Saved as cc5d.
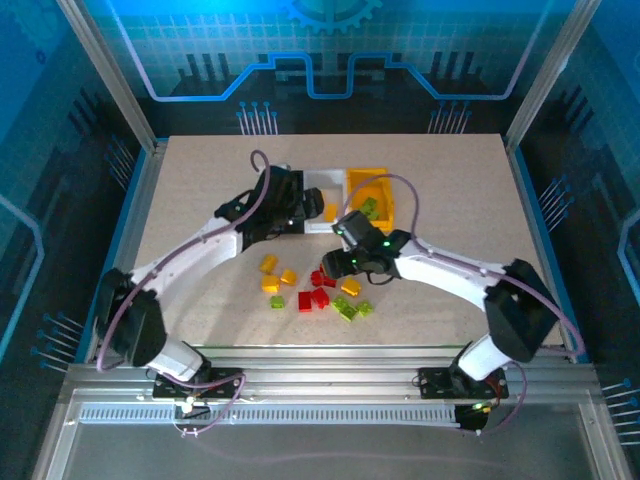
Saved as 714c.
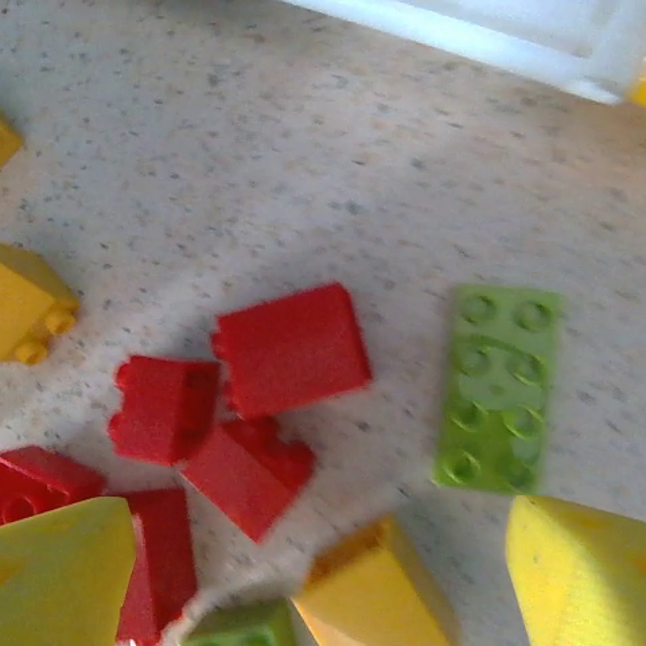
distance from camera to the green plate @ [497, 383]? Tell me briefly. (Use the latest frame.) Roughly 160 mm.
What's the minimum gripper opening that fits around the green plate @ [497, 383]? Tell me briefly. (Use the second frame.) Maybe 30 mm.
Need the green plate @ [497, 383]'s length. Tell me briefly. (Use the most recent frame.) Somewhere around 62 mm.
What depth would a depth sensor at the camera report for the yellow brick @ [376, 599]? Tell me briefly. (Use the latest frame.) Around 143 mm.
